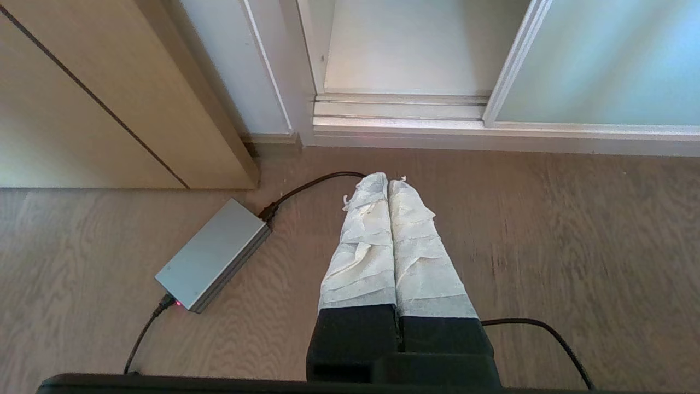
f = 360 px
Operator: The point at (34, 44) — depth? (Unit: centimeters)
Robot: About 42.5 cm.
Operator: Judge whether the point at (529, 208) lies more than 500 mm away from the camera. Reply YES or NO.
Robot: YES.
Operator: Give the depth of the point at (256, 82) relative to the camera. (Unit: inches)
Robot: About 25.1 in.
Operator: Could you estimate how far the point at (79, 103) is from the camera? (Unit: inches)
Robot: About 20.6 in.
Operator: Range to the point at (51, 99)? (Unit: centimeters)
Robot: About 51.6 cm.
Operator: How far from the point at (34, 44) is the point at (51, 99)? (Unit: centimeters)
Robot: About 11.4 cm.
